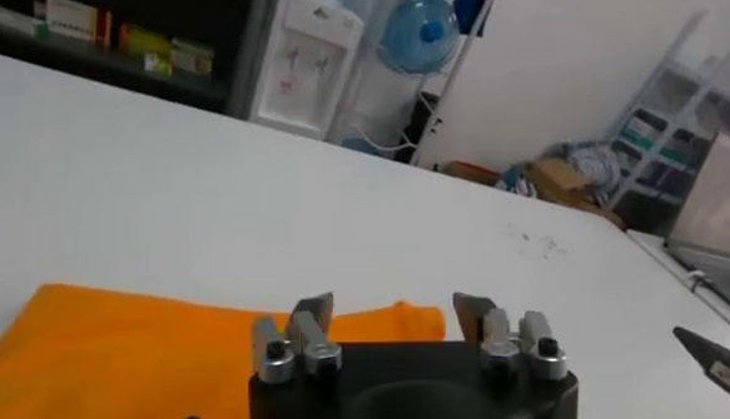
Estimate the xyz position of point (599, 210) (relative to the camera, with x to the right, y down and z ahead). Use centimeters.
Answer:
(134.8, 0.7, 230.8)

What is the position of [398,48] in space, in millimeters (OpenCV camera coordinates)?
(119, -564, 1428)

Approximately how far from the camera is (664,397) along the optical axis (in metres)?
0.408

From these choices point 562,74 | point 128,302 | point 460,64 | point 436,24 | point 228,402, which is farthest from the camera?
point 562,74

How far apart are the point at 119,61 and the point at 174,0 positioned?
1.035 feet

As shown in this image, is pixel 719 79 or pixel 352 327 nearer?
pixel 352 327

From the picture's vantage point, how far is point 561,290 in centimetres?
51.3

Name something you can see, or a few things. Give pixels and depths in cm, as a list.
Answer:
- T-shirt [89,360]: 23.5 cm

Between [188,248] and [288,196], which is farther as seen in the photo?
[288,196]

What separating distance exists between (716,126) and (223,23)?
2.771m

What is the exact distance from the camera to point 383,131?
2.050m

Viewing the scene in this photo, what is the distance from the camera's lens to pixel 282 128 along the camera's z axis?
5.097ft

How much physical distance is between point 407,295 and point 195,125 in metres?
0.333

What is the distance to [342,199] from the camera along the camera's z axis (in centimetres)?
49.7

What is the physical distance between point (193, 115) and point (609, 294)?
1.997ft

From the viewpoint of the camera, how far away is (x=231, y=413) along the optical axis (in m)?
0.238

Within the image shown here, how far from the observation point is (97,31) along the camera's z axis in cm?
145.9

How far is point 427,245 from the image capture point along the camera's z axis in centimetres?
48.3
